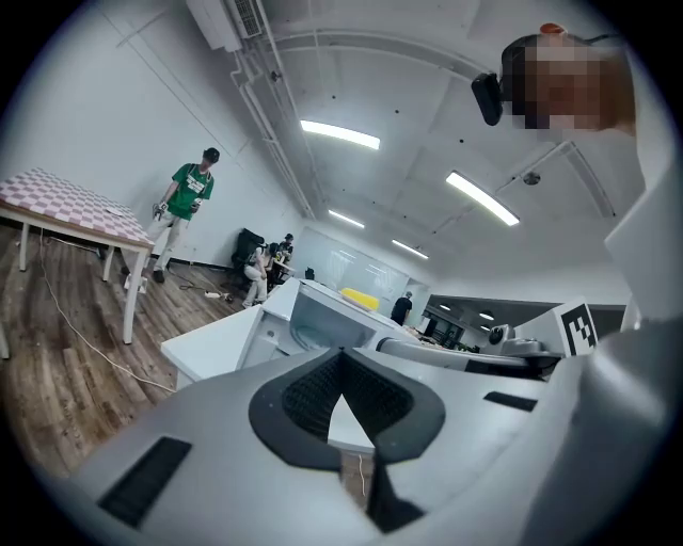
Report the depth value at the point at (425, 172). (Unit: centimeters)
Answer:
274 cm
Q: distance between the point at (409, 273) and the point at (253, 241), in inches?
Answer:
189 in
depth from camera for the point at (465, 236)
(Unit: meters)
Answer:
3.84 m
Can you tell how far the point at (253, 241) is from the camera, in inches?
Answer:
134 in
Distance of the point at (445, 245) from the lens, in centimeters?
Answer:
493 cm
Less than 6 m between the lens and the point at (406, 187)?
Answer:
yes
